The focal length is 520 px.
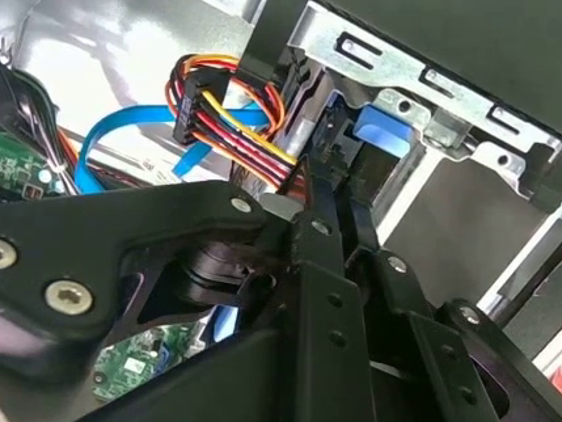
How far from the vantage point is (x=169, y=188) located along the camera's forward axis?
4.20 inches

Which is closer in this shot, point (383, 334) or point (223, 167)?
point (383, 334)

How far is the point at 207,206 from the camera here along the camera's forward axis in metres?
0.108

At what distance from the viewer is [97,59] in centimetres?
29.9

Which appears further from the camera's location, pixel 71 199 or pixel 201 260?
pixel 201 260

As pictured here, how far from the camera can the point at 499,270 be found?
171mm

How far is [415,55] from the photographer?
0.133 m

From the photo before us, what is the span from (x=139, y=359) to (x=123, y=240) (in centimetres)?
31.8

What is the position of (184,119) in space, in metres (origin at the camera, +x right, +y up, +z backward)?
(-0.030, 0.028, -0.161)

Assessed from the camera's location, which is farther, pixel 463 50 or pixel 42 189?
pixel 42 189

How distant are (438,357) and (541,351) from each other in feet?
0.324

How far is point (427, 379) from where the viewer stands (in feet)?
0.290

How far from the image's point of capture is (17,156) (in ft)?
1.010

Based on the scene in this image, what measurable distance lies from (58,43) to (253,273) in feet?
0.789

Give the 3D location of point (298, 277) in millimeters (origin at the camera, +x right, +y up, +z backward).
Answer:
(3, -13, -98)

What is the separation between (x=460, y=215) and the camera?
0.241m

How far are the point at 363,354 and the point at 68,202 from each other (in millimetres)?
56

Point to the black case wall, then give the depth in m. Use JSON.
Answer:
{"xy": [465, 30], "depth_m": 0.126}
